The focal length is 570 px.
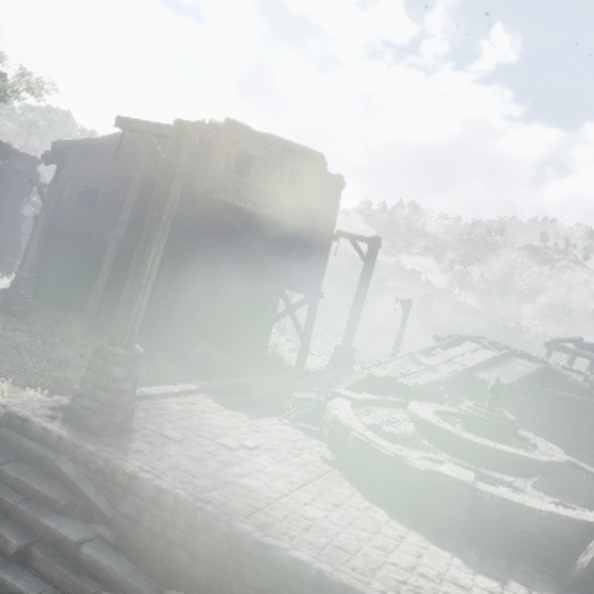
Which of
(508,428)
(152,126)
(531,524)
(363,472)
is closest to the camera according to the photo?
(531,524)

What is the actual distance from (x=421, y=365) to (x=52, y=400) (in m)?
24.0

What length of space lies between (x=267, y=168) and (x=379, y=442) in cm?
1554

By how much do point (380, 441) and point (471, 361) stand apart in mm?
21352

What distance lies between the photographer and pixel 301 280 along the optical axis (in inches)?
1046

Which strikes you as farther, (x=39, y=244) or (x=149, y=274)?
(x=39, y=244)

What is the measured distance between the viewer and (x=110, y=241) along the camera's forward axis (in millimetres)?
23014

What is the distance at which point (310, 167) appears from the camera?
77.2 ft

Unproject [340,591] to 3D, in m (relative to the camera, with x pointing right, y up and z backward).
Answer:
(0.47, -3.01, -6.13)

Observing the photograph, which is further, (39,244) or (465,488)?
(39,244)

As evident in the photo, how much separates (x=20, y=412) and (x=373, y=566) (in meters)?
5.22

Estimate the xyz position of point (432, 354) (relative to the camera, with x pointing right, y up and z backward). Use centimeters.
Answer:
(777, -315, -3218)

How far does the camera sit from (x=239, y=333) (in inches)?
1002

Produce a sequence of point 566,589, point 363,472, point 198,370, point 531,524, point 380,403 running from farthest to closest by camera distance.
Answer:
1. point 198,370
2. point 380,403
3. point 363,472
4. point 531,524
5. point 566,589

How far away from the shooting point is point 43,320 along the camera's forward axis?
2278 cm

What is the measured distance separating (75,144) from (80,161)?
0.76 meters

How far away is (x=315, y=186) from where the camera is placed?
23.7 m

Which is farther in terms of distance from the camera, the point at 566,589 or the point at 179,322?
the point at 179,322

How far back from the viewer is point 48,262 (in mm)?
26537

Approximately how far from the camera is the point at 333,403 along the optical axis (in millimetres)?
11342

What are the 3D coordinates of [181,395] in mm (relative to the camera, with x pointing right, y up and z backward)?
(-2310, -1933, -11865)

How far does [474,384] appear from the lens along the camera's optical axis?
31251 mm

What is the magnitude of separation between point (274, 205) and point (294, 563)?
18.0m
